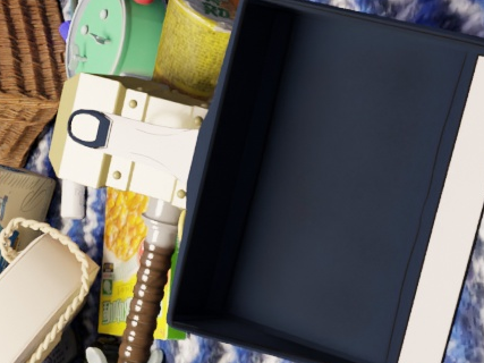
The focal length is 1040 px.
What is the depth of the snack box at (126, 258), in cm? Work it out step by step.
Opposite edges: (127, 191), (120, 336)
Physical span ~ 13.8 cm
Apparent span = sqrt((127 - 120)**2 + (336 - 191)**2) = 145 px
Depth = focal length * physical span / apparent span = 1040 * 13.8 / 145 = 99.0 cm
